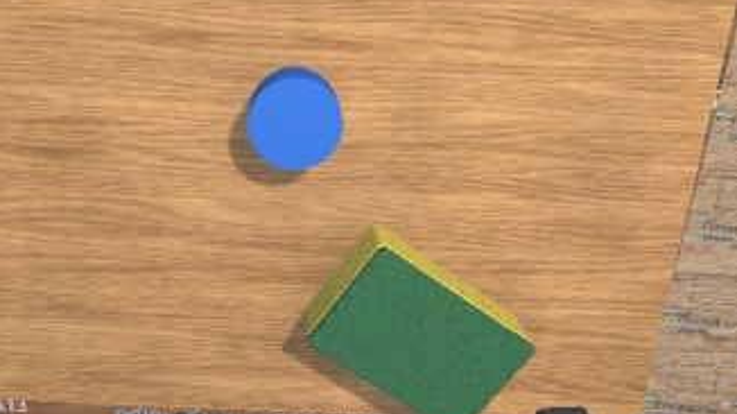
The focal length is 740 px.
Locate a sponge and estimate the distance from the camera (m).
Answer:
(417, 331), 0.416 m

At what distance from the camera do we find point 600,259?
457 millimetres

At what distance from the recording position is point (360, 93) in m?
0.40

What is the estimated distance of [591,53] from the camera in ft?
1.35

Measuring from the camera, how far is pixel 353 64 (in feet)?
1.30

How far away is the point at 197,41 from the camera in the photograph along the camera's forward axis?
382 millimetres

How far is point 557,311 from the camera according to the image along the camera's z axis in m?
0.47

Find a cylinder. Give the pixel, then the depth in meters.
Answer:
[295, 118], 0.373 meters

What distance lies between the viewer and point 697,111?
1.412 ft
